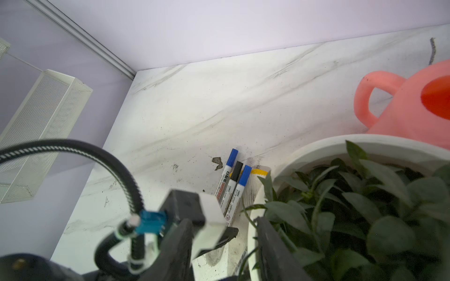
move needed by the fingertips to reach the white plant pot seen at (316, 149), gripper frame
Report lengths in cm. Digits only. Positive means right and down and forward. +8.1, -1.9, +5.1
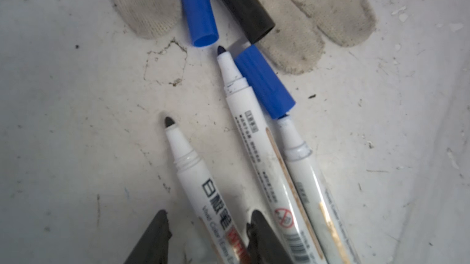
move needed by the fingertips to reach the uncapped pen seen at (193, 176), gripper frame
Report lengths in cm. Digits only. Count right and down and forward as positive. -0.7, -2.1, +0.7
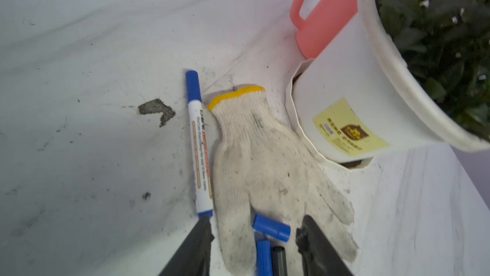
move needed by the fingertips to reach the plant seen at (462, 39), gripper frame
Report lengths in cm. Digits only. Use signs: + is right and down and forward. +14.0, -7.4, +7.5
